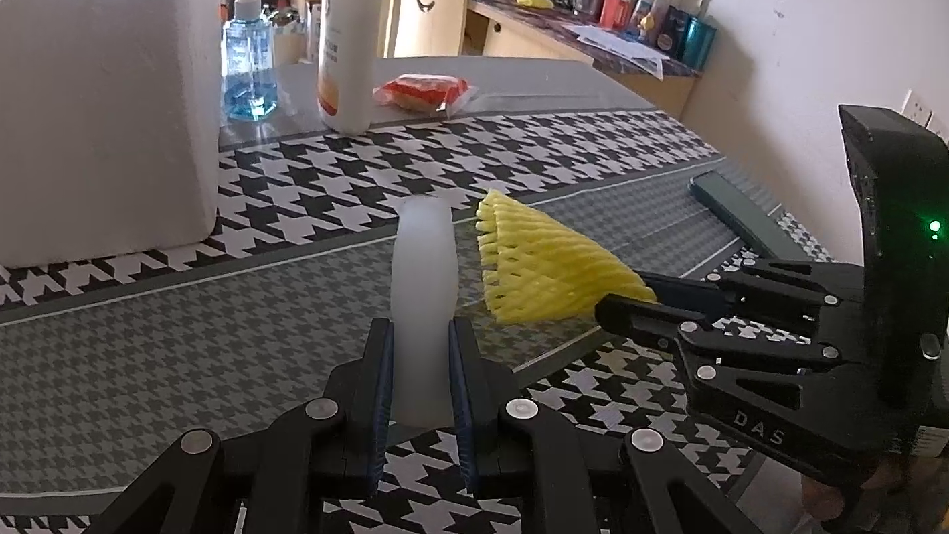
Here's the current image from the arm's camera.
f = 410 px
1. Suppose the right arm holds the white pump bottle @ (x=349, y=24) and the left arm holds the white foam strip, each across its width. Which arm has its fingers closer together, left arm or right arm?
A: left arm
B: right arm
A
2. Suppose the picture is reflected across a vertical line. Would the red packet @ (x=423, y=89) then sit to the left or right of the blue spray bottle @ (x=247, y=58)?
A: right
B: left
B
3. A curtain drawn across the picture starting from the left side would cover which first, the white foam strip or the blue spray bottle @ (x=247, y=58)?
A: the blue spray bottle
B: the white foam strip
A
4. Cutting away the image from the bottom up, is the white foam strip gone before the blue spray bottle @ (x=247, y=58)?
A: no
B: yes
B
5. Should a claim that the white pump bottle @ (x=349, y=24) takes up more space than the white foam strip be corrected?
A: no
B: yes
A
